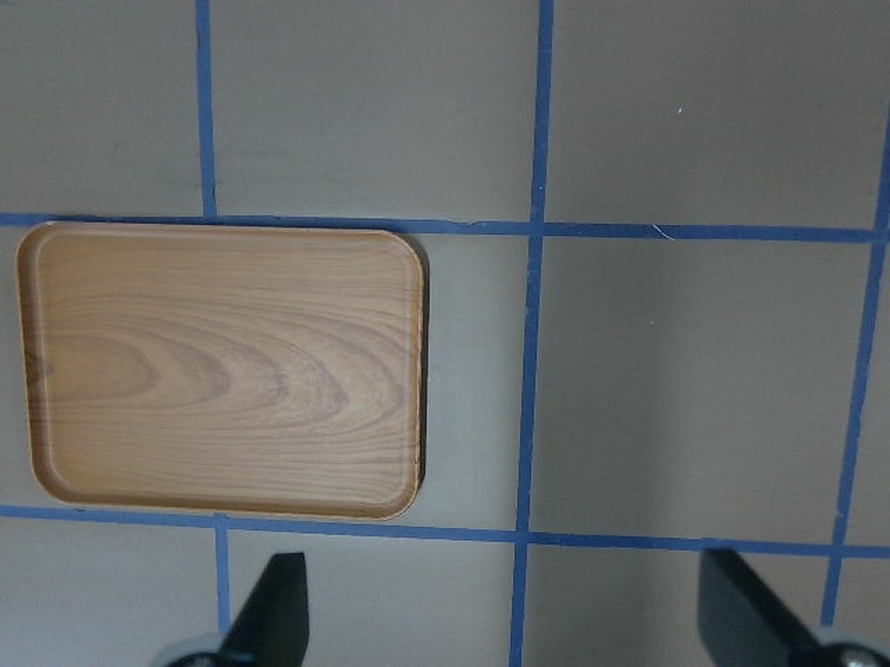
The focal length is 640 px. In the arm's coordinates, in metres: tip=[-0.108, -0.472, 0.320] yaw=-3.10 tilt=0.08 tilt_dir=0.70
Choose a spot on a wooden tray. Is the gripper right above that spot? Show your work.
Wooden tray: pixel (224, 367)
Where the gripper would land: (493, 344)
Gap right in the picture ≈ -0.207 m
Gap up in the picture ≈ -0.016 m
Picture right, in the arm's axes = (cos(yaw), sin(yaw)) = (cos(-3.10), sin(-3.10)) = (-0.999, -0.042)
Picture up, in the arm's axes = (-sin(yaw), cos(yaw)) = (0.042, -0.999)
Move = gap right × picture right + gap up × picture up = -0.207 × (-0.999, -0.042) + (-0.016) × (0.042, -0.999) = (0.206, 0.025) m
Target = tip + move = (-0.108, -0.472) + (0.206, 0.025) = (0.098, -0.447) m
Length of the move = √(0.206² + 0.025²) = 0.208 m
Lined up (within 0.02 m)? 0.208 ≥ 0.02, so no
